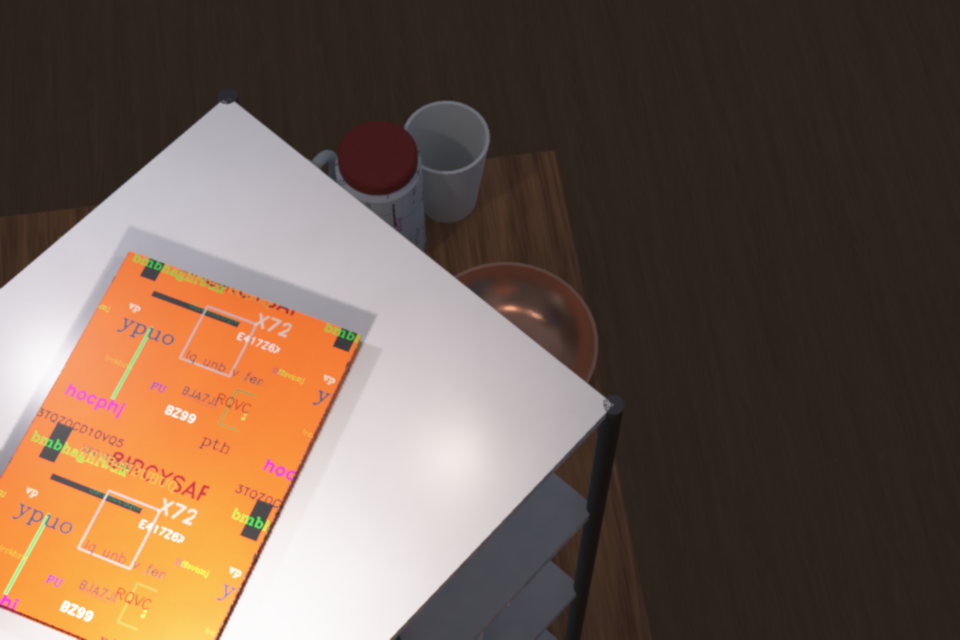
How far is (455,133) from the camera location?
1538mm

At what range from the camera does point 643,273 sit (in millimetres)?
2590

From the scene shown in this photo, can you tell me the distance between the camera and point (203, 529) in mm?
913

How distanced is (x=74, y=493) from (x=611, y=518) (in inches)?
24.18

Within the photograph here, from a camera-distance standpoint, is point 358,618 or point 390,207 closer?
point 358,618

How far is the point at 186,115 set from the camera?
8.914 feet

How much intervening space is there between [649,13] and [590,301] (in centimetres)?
54.3

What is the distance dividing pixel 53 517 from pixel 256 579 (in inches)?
4.45

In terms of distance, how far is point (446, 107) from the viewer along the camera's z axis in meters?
1.511

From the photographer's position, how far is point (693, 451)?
245.7 centimetres

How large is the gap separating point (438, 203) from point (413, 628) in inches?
21.82

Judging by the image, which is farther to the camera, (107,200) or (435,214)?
(435,214)

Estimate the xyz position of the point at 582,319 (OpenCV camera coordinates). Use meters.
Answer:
(0.089, 0.000, 1.492)

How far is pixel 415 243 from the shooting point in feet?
4.959

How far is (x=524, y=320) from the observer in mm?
1518

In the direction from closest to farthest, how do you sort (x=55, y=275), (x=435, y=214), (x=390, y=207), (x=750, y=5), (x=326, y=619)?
(x=326, y=619) → (x=55, y=275) → (x=390, y=207) → (x=435, y=214) → (x=750, y=5)

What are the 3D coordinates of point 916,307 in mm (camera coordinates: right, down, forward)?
(648, -19, 2565)
